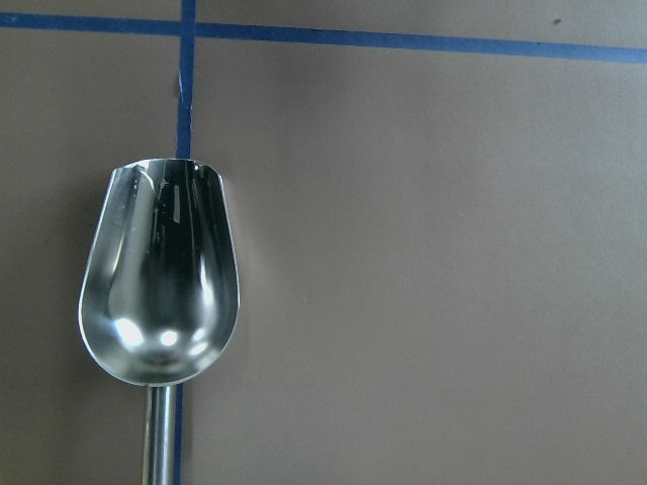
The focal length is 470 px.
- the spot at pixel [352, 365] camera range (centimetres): 34.3
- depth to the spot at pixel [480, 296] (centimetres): 34.5
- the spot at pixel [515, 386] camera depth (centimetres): 34.9
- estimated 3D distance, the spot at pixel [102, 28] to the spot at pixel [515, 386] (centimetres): 39.2
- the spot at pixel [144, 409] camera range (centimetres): 33.8
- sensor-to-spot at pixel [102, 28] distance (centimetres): 32.3
